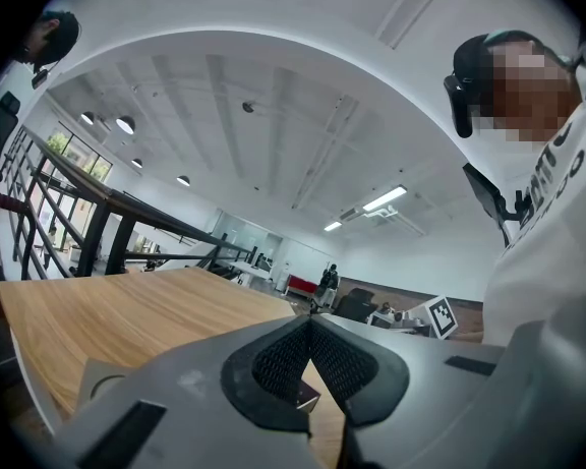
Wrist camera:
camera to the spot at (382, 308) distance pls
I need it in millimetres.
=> Close to 3170 mm.
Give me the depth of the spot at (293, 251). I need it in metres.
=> Roughly 6.025 m from the viewpoint.
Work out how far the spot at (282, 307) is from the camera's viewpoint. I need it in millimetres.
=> 1020 mm, roughly.
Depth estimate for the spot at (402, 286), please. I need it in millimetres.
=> Looks like 3070 mm.
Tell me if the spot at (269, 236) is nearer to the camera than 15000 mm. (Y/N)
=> Y.
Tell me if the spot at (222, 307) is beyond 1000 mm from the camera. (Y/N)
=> N.
